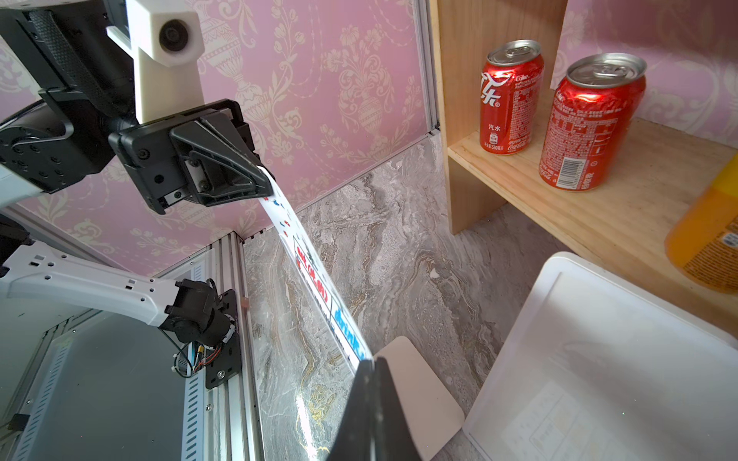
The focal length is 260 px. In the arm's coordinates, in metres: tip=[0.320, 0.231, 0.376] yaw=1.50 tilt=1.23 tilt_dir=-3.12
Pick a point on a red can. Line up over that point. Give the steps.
Red can: at (598, 97)
Going straight down, the gripper lands at: (435, 457)
Offset right in the picture ≈ 0.189 m
Offset up in the picture ≈ 0.197 m
Picture right, in the arm's axes = (cos(yaw), sin(yaw)) = (cos(1.50), sin(1.50)) = (0.071, 0.997)
Picture up, in the arm's axes = (-sin(yaw), cos(yaw)) = (-0.997, 0.071)
Move = offset right × picture right + offset up × picture up = 0.189 × (0.071, 0.997) + 0.197 × (-0.997, 0.071) = (-0.183, 0.202) m
Goal = tip + move = (0.320, 0.231) + (-0.183, 0.202) = (0.137, 0.433) m
Length of the move = √((-0.183)² + 0.202²) = 0.273 m
Lined up before moving (within 0.02 m)? 0.273 ≥ 0.02, so no
